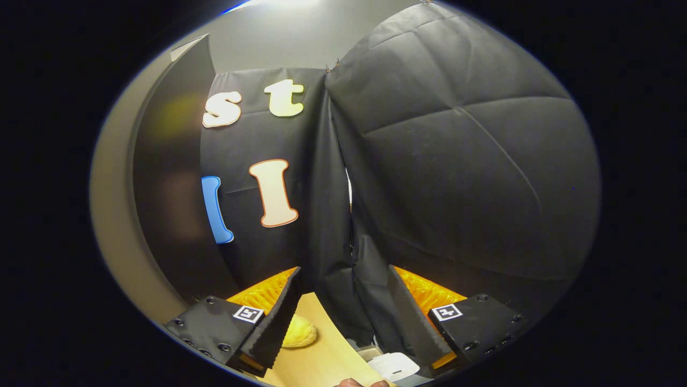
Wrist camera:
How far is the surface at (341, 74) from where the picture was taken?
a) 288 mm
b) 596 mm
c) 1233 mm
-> b
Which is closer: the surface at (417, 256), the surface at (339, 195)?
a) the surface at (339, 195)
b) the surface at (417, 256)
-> b
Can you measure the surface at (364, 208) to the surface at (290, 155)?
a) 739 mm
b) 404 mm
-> b
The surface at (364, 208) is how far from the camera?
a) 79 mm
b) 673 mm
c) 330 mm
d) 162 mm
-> b
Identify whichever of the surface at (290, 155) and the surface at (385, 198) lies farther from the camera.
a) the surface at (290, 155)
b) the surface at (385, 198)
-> a
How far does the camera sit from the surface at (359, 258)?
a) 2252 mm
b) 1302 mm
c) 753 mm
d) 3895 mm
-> c
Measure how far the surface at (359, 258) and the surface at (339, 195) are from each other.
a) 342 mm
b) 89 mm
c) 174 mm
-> a
